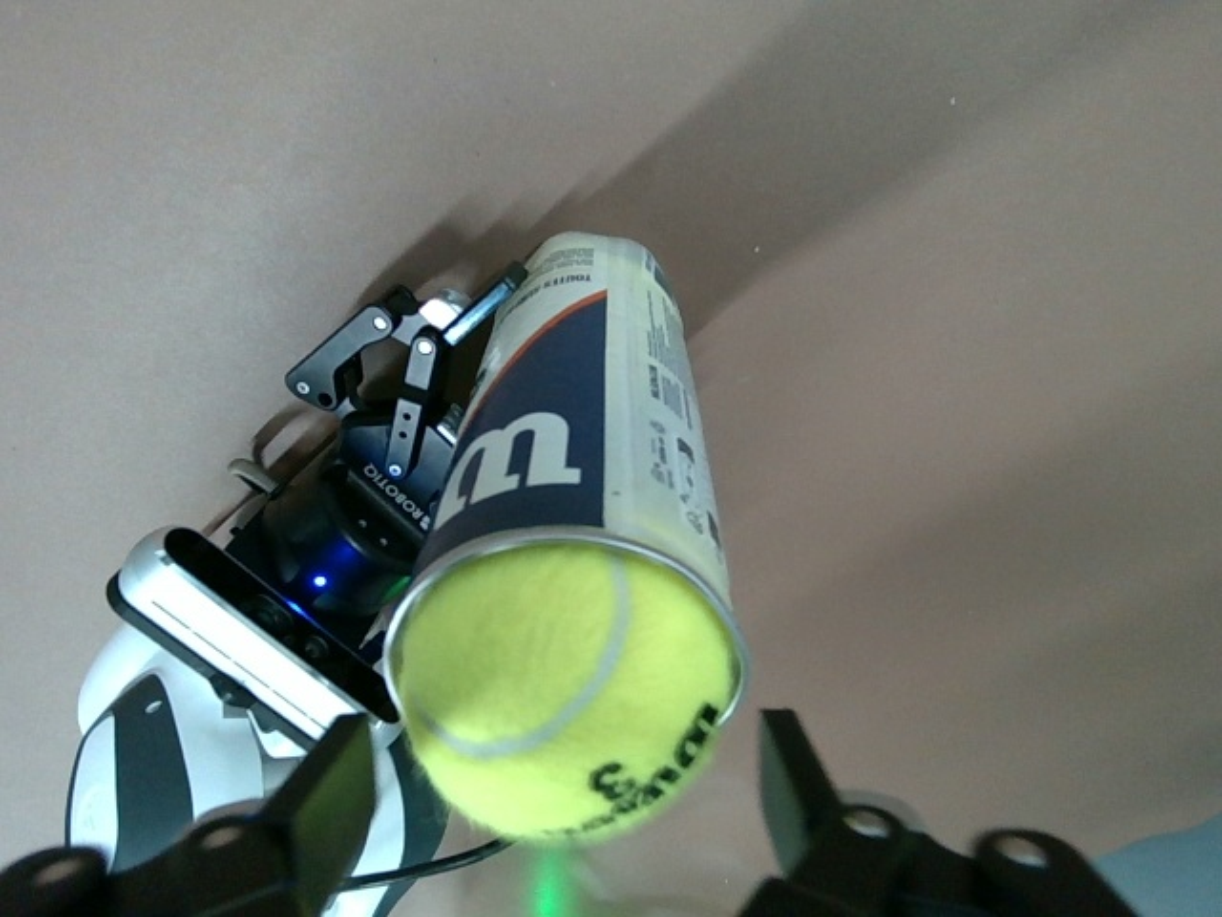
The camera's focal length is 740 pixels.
Input: What's the 3D distance the can at (x=583, y=371) to the tennis ball at (x=562, y=673)? Tell me briefly.
Output: Somewhere around 86 mm.
Input: What's the camera depth reading for the tennis ball at (x=562, y=673)? Tell me briefly.
Output: 146 mm, roughly.
Input: What depth would a depth sensor at the camera report for the can at (x=583, y=371)? Tell me briefly.
Output: It's about 200 mm away.
Input: Would a ruler show the tennis ball at (x=562, y=673) as wider than 100 mm?
Output: no
